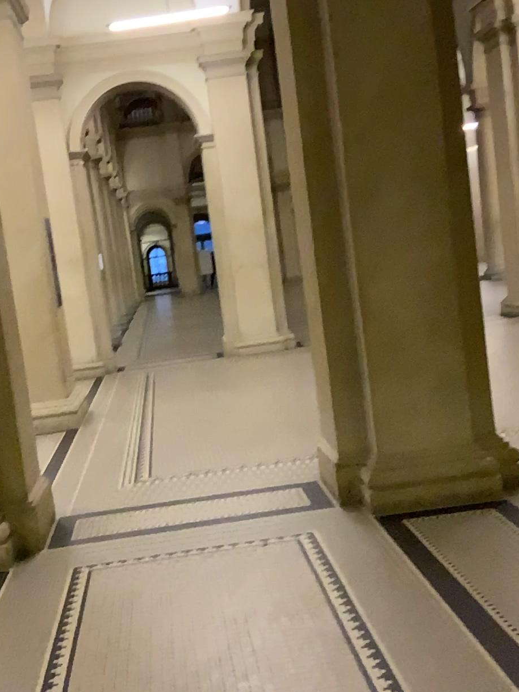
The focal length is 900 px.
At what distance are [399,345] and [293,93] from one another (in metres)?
1.45

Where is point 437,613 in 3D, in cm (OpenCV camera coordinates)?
(68, 103, 354)

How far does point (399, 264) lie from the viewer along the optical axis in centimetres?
486

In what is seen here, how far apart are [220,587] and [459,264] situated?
2.11m

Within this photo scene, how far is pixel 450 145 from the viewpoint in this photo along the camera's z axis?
16.0 feet

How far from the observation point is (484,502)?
4887mm

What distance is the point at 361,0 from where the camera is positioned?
186 inches

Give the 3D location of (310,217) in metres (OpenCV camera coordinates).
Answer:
(0.27, -0.68, 4.84)

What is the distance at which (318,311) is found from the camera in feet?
16.3

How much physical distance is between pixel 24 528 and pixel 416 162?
114 inches

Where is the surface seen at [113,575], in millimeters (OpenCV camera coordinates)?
(-711, 1122, 4391)

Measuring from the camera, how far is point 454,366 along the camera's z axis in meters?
4.91

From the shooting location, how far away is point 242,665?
129 inches

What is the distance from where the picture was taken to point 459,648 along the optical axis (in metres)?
3.22

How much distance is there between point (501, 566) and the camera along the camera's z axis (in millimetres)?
3948

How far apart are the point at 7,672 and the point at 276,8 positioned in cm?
359
